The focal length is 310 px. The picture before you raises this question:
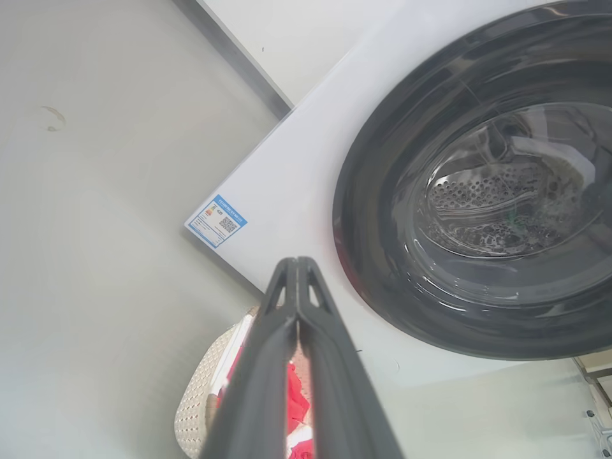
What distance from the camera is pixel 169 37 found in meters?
0.902

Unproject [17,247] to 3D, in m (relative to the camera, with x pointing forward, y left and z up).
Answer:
(0.403, 0.391, -0.023)

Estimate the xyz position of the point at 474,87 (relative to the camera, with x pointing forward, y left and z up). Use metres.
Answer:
(0.314, -0.168, 0.142)

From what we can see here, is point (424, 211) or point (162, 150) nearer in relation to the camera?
point (424, 211)

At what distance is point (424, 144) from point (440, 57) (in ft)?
0.296

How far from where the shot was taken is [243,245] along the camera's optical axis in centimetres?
56.1

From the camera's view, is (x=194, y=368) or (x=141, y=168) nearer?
(x=194, y=368)

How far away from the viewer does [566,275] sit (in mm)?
412

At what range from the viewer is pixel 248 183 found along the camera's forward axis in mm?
479

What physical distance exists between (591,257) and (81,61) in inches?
37.44

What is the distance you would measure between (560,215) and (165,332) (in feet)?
1.936

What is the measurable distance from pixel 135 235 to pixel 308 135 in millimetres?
348

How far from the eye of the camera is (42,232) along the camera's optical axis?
1.422 feet

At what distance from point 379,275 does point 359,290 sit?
46 millimetres

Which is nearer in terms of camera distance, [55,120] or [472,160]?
[472,160]

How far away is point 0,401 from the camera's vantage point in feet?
1.042

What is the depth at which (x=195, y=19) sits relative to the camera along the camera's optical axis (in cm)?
102.1

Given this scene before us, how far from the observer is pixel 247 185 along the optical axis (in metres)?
0.481

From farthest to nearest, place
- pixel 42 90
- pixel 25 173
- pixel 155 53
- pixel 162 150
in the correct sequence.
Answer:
pixel 155 53 > pixel 162 150 > pixel 42 90 > pixel 25 173

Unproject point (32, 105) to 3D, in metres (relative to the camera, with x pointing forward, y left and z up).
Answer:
(0.515, 0.466, 0.212)

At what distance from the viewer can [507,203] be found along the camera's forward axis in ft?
1.355

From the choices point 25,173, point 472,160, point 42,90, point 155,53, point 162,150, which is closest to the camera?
point 472,160

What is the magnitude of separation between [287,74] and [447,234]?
776mm
